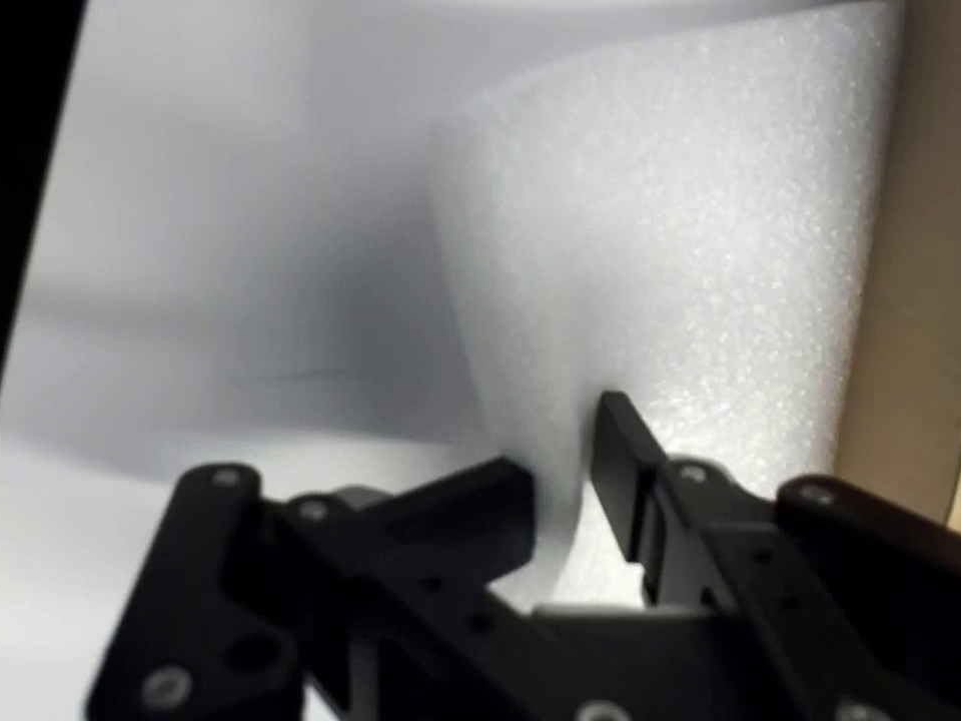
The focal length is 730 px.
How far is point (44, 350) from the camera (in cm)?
14.2
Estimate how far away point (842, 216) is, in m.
0.168
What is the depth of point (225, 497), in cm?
11.7
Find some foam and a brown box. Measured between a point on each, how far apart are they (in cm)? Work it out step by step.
Foam: at (656, 176), depth ≈ 15.6 cm
Brown box: at (945, 424), depth ≈ 15.8 cm
Gap across the image ≈ 8.2 cm
Depth gap = 15.8 − 15.6 = 0.2 cm
Straight-line distance = √(gap across the image² + depth gap²) = √(8.2² + 0.2²) = 8.2 cm
